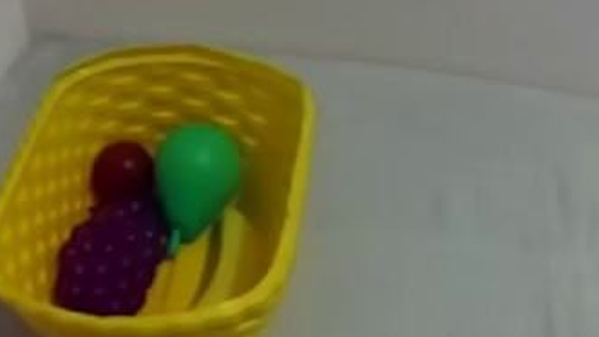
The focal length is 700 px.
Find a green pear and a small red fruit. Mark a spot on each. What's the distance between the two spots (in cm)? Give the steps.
Green pear: pixel (196, 173), depth ≈ 46.6 cm
Small red fruit: pixel (120, 169), depth ≈ 47.9 cm
Offset across the image ≈ 6.0 cm
Depth offset = 47.9 - 46.6 = 1.3 cm
Total distance = √(offset across the image² + depth offset²) = √(6.0² + 1.3²) = 6.1 cm
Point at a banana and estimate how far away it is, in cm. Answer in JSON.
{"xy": [230, 258], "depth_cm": 49.8}
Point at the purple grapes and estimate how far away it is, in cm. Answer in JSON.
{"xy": [109, 259], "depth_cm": 43.4}
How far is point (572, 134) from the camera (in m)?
0.618
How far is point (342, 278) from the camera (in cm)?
51.3
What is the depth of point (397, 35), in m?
0.634
